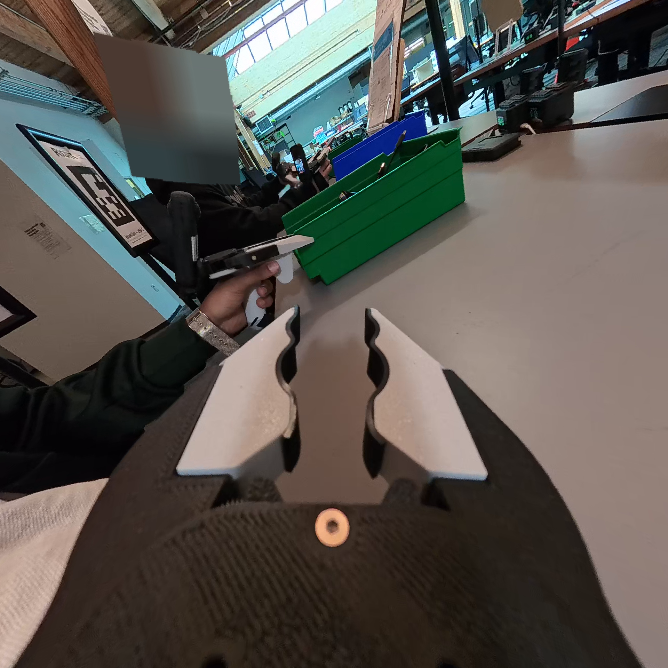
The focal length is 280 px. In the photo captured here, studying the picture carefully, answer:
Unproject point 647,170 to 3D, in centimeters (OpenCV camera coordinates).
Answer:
(33.0, -17.2, 29.4)

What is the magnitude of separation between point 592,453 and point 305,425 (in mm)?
196

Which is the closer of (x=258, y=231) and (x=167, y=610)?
(x=167, y=610)

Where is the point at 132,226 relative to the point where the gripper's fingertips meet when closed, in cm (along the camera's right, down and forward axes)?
(-58.8, -30.0, 66.5)

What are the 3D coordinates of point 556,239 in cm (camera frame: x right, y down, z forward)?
(22.3, -9.4, 28.1)

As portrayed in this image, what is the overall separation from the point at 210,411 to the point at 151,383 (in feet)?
1.31

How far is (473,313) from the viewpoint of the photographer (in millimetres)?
261

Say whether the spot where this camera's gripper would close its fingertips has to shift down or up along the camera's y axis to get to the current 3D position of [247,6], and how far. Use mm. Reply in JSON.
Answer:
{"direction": "up", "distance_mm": 5286}

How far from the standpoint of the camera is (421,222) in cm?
45.0

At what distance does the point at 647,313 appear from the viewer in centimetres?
18.5

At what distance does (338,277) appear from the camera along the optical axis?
1.513 ft

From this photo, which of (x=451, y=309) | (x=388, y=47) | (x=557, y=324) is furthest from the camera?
(x=388, y=47)

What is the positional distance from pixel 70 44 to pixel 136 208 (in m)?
1.09

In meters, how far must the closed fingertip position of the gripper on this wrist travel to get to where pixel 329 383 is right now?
0.15

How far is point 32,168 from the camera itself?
313.1 cm

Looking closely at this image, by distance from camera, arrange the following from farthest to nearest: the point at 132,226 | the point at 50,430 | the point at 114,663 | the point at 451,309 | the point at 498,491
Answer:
the point at 132,226
the point at 50,430
the point at 451,309
the point at 498,491
the point at 114,663

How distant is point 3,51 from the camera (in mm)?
3373

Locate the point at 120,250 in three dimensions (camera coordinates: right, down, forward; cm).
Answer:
(-291.0, -113.9, 381.5)

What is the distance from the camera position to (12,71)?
11.419 feet

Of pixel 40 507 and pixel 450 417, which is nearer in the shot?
pixel 450 417

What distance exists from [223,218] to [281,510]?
1048mm

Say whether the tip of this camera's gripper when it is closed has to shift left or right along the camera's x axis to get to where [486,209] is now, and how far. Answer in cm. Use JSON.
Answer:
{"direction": "right", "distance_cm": 21.8}

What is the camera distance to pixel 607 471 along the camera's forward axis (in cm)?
13.8

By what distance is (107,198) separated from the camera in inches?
30.09

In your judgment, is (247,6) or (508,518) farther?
(247,6)

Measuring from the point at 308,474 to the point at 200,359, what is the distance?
27.7cm

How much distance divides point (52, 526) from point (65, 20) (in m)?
2.10
